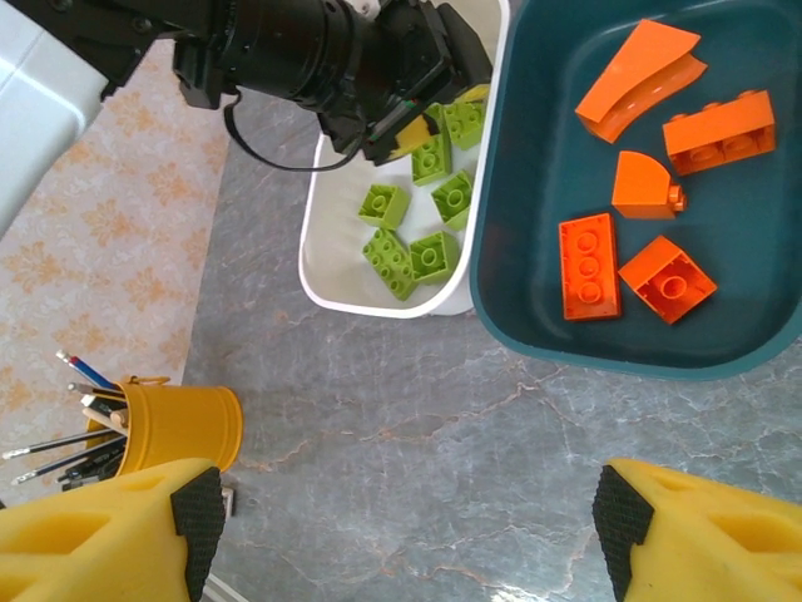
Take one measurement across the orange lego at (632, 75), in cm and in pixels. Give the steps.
Physical span: about 4.0 cm
Opposite edges: (612, 60), (664, 98)
Apparent span = sqrt((664 - 612)^2 + (98 - 60)^2) = 64 px
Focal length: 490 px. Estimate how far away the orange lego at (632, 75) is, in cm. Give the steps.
Depth = focal length * physical span / apparent span = 490 * 4.0 / 64 = 30.6 cm
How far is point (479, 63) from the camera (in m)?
0.302
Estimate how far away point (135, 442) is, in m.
0.422
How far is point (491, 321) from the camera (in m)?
0.282
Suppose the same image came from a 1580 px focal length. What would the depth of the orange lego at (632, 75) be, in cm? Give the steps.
Depth = focal length * physical span / apparent span = 1580 * 4.0 / 64 = 98.8 cm
